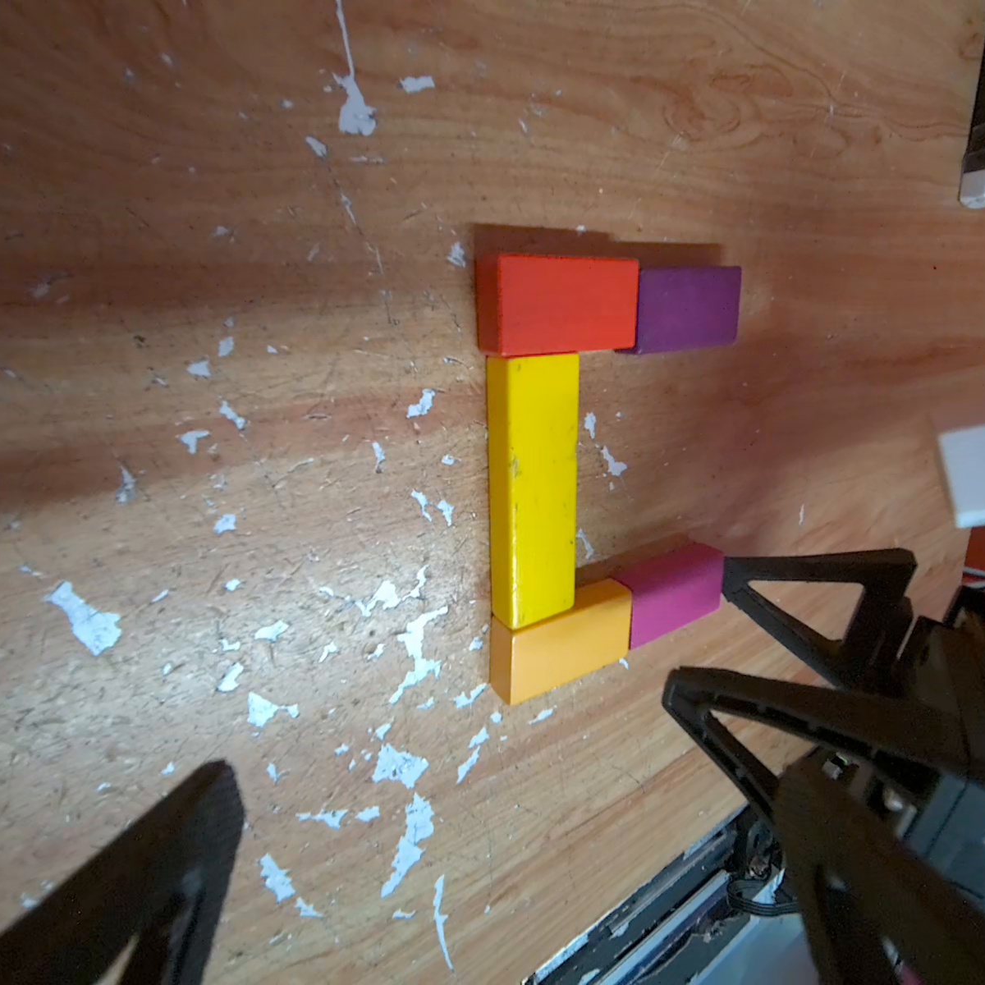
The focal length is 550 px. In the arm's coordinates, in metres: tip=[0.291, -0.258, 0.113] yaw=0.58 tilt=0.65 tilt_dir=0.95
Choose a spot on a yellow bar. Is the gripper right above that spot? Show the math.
Yellow bar: pixel (530, 486)
Where the gripper would land: (328, 589)
Gap right in the picture ≈ 0.067 m
Gap up in the picture ≈ 0.023 m
Picture right, in the arm's axes = (cos(yaw), sin(yaw)) = (cos(0.58), sin(0.58)) = (0.836, 0.548)
Picture up, in the arm's axes = (-sin(yaw), cos(yaw)) = (-0.548, 0.836)
Move = gap right × picture right + gap up × picture up = 0.067 × (0.836, 0.548) + 0.023 × (-0.548, 0.836) = (0.043, 0.056) m
Target = tip + move = (0.291, -0.258) + (0.043, 0.056) = (0.334, -0.202) m
Length of the move = √(0.043² + 0.056²) = 0.071 m
Lined up (within 0.02 m)? 0.071 ≥ 0.02, so no
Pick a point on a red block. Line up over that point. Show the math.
Red block: pixel (557, 302)
Where the gripper would land: (328, 589)
Gap right in the picture ≈ 0.075 m
Gap up in the picture ≈ 0.080 m
Picture right, in the arm's axes = (cos(yaw), sin(yaw)) = (cos(0.58), sin(0.58)) = (0.836, 0.548)
Picture up, in the arm's axes = (-sin(yaw), cos(yaw)) = (-0.548, 0.836)
Move = gap right × picture right + gap up × picture up = 0.075 × (0.836, 0.548) + 0.080 × (-0.548, 0.836) = (0.019, 0.108) m
Target = tip + move = (0.291, -0.258) + (0.019, 0.108) = (0.310, -0.150) m
Length of the move = √(0.019² + 0.108²) = 0.110 m
Lined up to begin with (within 0.02 m)? 0.110 ≥ 0.02, so no
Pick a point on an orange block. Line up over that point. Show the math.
Orange block: pixel (562, 652)
Where the gripper would land: (328, 589)
Gap right in the picture ≈ 0.082 m
Gap up in the picture ≈ -0.042 m
Picture right, in the arm's axes = (cos(yaw), sin(yaw)) = (cos(0.58), sin(0.58)) = (0.836, 0.548)
Picture up, in the arm's axes = (-sin(yaw), cos(yaw)) = (-0.548, 0.836)
Move = gap right × picture right + gap up × picture up = 0.082 × (0.836, 0.548) + (-0.042) × (-0.548, 0.836) = (0.092, 0.010) m
Target = tip + move = (0.291, -0.258) + (0.092, 0.010) = (0.383, -0.248) m
Length of the move = √(0.092² + 0.010²) = 0.093 m
Lined up to begin with (within 0.02 m)? 0.093 ≥ 0.02, so no
